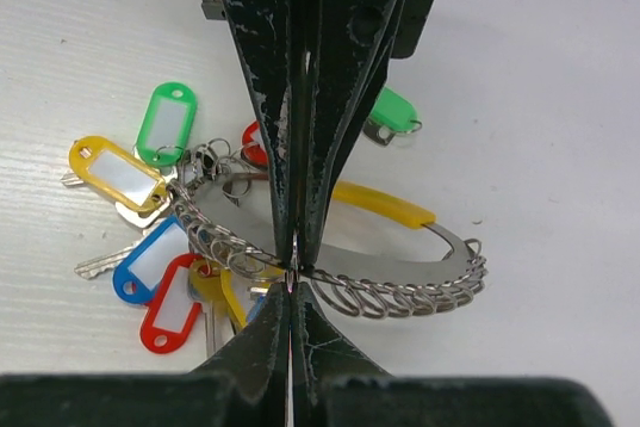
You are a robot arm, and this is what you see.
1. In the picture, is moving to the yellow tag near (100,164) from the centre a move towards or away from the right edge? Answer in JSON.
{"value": "away from"}
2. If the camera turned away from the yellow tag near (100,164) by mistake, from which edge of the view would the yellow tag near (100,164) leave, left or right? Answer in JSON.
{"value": "left"}
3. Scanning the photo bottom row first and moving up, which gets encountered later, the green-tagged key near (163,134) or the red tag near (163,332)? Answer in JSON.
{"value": "the green-tagged key"}
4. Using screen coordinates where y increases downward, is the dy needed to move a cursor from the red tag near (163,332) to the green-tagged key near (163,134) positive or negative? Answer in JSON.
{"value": "negative"}
